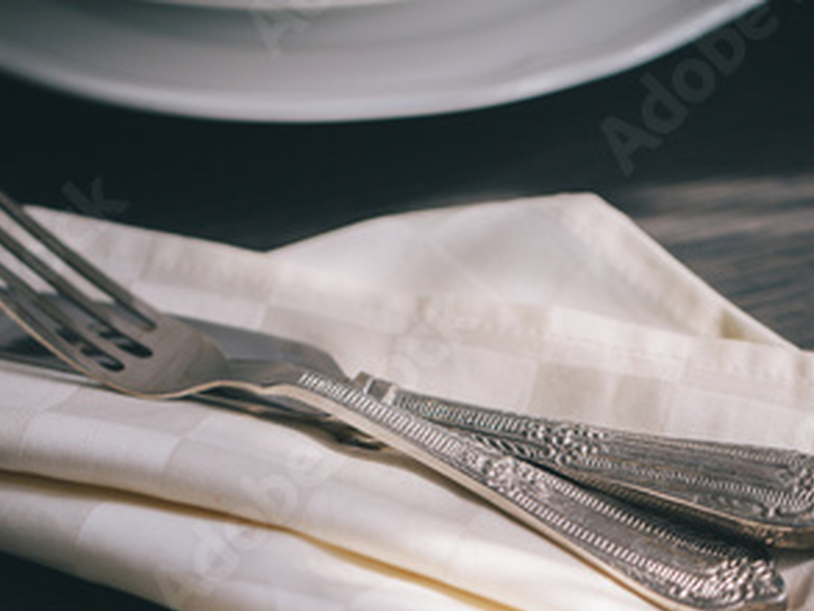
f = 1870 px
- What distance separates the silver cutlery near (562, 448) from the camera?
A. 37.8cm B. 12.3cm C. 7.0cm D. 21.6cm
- A
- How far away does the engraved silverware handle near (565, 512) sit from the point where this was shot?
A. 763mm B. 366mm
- B
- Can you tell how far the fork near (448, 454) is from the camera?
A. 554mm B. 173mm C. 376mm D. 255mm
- C
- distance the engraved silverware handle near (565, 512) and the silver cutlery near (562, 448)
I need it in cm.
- 1.7cm
